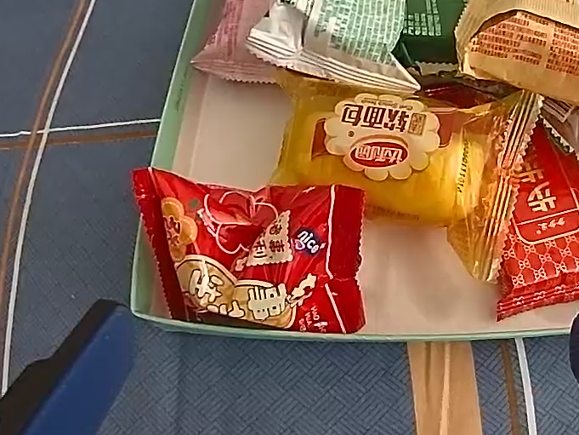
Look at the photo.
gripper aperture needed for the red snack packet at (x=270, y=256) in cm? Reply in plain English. Maybe 5cm.
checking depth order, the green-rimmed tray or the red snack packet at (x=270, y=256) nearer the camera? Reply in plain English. The red snack packet, by the look of it.
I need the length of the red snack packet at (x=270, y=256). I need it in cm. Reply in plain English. I make the red snack packet at (x=270, y=256) about 7cm.
